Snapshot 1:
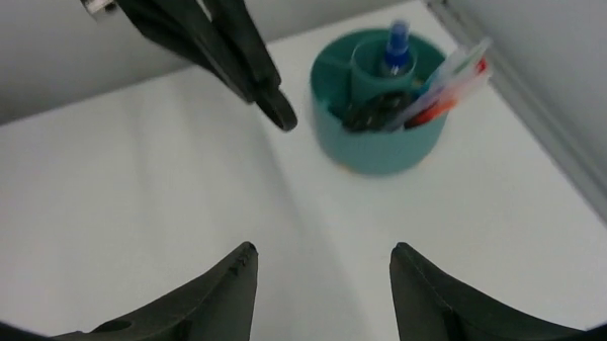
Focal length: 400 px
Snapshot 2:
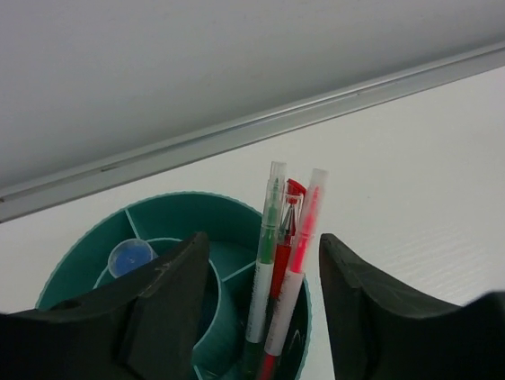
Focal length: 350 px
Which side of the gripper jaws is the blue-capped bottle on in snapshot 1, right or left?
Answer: right
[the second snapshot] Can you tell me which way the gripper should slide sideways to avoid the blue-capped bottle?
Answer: right
